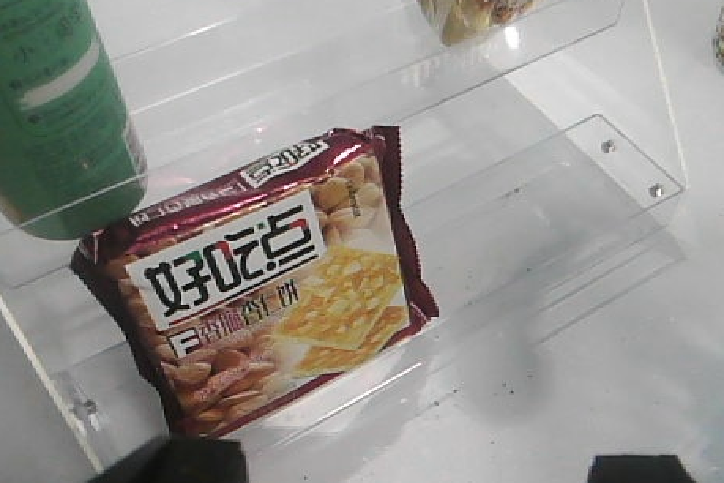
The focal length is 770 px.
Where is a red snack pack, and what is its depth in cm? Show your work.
Position in the image: (248, 288)
Edge pixels: (131, 346), (403, 215)
Apparent size = sqrt((403 - 131)^2 + (346 - 215)^2) = 302 px
Real size ≈ 13.6 cm
Depth = focal length * real size / apparent size = 770 * 13.6 / 302 = 34.7 cm
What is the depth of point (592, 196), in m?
0.50
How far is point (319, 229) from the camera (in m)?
0.34
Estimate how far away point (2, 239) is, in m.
0.31
